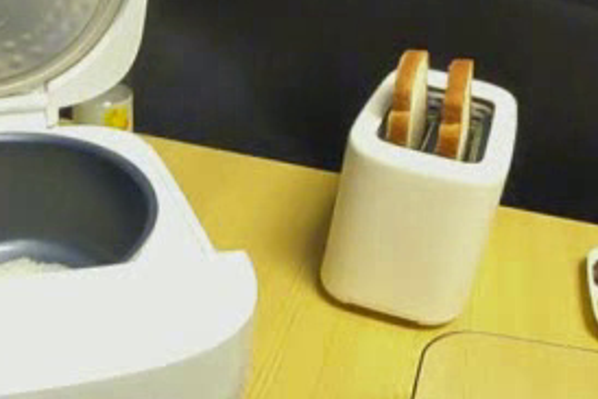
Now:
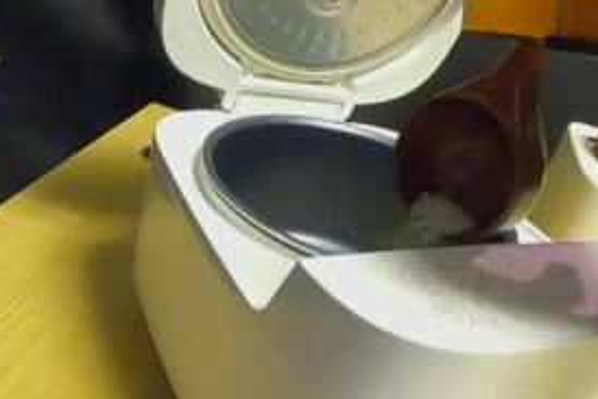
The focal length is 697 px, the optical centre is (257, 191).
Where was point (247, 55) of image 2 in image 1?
out of view
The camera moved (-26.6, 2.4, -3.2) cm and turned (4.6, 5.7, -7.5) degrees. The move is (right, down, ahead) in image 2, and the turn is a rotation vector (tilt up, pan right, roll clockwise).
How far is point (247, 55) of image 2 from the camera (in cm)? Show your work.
Match in image 1: out of view, so can't triangulate
Depth by eye ≈ 46.6 cm
